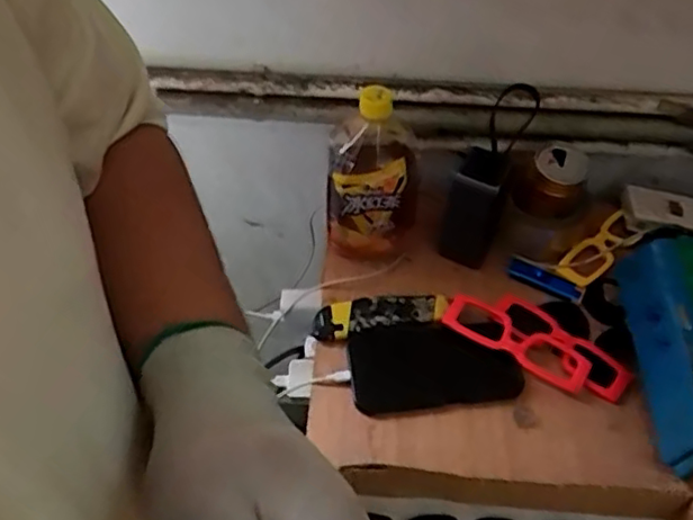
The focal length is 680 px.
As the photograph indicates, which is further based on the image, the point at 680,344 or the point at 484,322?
the point at 484,322

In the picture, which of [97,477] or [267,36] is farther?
[267,36]

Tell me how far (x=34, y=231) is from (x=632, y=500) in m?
0.498

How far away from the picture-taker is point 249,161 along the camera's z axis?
2.803 ft

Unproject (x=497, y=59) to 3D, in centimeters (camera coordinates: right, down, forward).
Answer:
(19.2, -25.5, 85.7)

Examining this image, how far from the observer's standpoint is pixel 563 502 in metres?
0.556

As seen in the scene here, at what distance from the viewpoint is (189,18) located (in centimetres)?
66.8

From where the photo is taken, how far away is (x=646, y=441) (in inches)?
25.25

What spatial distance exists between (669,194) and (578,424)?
0.324m

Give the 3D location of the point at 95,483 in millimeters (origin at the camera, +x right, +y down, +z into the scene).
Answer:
(-93, 83, 255)

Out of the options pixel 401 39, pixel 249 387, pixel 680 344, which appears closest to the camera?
pixel 249 387

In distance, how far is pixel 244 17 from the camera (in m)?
0.663

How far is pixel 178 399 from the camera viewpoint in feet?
0.878

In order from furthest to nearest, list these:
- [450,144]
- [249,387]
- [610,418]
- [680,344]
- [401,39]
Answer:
[401,39], [450,144], [610,418], [680,344], [249,387]

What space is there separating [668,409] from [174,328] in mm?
482

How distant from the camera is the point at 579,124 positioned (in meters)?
0.746

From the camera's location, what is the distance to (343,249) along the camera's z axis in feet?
2.488

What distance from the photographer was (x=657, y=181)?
2.696 feet

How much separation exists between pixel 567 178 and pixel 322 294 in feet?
0.943

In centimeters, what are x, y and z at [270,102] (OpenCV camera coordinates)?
(-8.2, -17.0, 73.5)

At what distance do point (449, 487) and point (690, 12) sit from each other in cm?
50.8

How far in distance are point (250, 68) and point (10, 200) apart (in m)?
0.509
